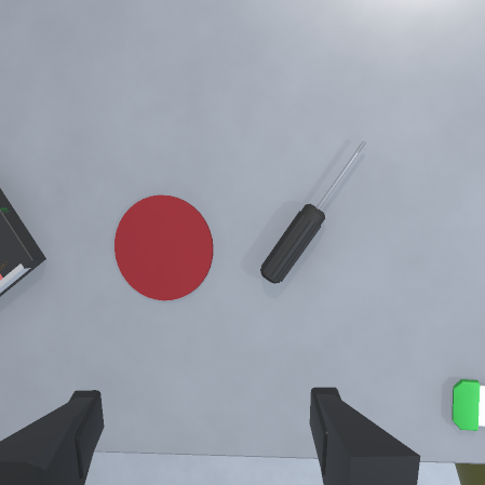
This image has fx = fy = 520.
Along the approach vector, what's the offset from the TCP to the screwdriver (inches)? Leave out the unit. 10.3
Sideways move to line up with the screwdriver, please. Use inches. 2.5 to the right
What is the depth gap between the gripper fingertips and the plug, along the approach direction only (inches)? Leave out the unit. 8.3
Does the coaster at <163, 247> lie on the left-hand or right-hand side of the gripper? left
How much should the hand move in the plane at right angles to the fingers to point right at the surface at <318, 140> (inches)? 3.2 to the right and 3.0 up
Calculate the tool-frame translation, excluding approach, that aligns the gripper with the surface at <265, 164>. Use inches. 1.5 to the right and 2.2 up
